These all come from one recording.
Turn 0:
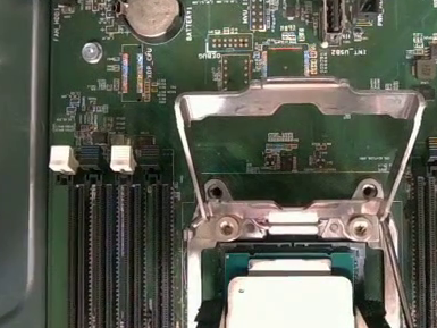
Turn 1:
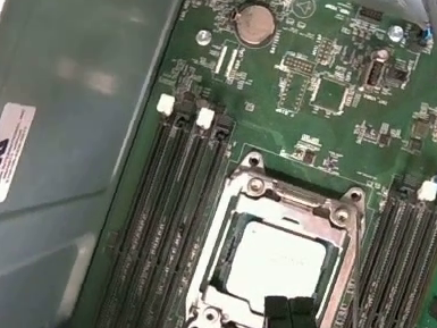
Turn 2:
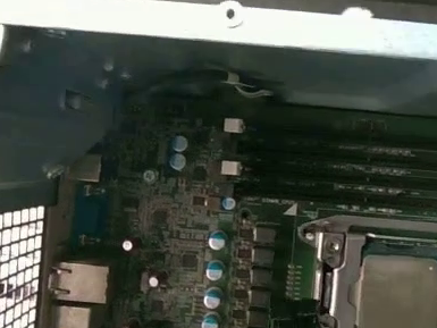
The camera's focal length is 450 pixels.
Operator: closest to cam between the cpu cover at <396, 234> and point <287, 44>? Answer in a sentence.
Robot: Of the two, the cpu cover at <396, 234> and point <287, 44>, the one nearest the camera is point <287, 44>.
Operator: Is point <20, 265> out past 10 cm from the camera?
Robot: Yes.
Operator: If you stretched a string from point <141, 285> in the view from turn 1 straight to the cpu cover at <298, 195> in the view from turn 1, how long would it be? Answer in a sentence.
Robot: Taking depth into account, point <141, 285> in the view from turn 1 and the cpu cover at <298, 195> in the view from turn 1 are 9.4 cm apart.
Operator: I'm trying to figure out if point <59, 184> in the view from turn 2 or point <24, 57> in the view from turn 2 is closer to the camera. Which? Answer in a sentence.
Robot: For point <59, 184> in the view from turn 2 versus point <24, 57> in the view from turn 2, closer to the camera is point <24, 57> in the view from turn 2.
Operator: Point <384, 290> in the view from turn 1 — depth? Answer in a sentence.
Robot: The distance from the camera to point <384, 290> in the view from turn 1 is 22.7 cm.
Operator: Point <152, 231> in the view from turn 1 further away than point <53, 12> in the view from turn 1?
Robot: Yes.
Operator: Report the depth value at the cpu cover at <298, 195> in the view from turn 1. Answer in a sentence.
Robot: Relative to the camera, the cpu cover at <298, 195> in the view from turn 1 sits at a depth of 22.7 cm.
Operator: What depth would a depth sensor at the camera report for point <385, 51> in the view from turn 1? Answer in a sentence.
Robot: Point <385, 51> in the view from turn 1 sits 21.5 cm from the camera.
